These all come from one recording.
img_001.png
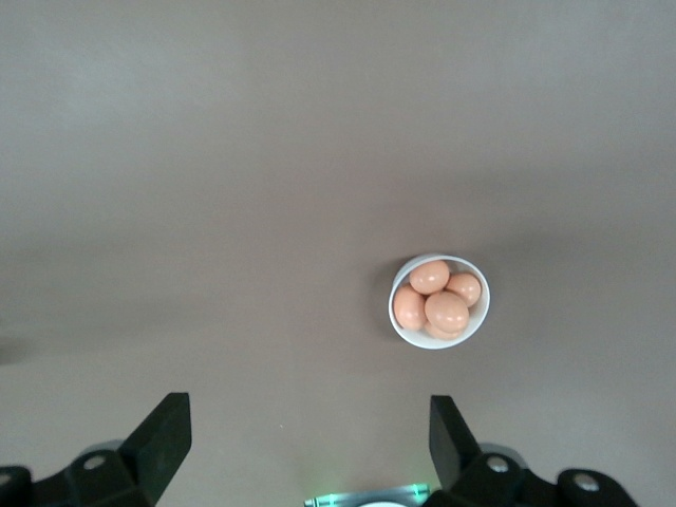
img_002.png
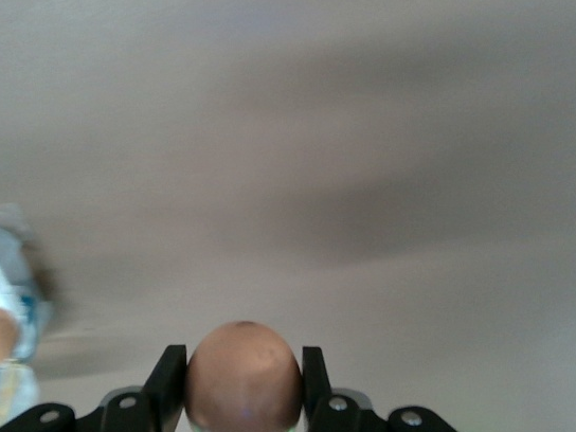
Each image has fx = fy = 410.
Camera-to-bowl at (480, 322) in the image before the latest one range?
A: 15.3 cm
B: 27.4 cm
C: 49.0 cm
C
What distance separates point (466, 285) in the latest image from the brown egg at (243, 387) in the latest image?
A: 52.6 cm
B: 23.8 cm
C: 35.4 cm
B
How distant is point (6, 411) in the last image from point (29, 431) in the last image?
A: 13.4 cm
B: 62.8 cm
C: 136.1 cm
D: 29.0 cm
D
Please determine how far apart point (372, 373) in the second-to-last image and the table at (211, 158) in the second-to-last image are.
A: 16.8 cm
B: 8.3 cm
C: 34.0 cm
C
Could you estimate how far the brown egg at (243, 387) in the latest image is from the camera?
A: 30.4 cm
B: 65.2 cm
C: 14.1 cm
C
